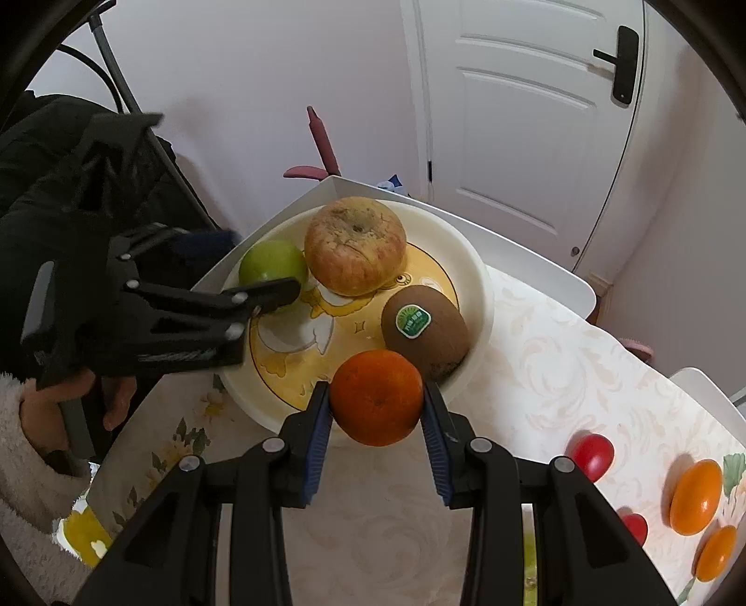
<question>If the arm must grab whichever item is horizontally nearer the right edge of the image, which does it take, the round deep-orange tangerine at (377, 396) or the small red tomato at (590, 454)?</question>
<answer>The small red tomato</answer>
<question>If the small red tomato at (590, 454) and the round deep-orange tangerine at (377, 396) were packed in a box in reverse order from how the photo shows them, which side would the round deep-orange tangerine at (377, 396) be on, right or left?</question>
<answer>Right</answer>
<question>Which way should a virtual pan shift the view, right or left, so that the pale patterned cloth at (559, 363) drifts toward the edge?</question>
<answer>Left</answer>
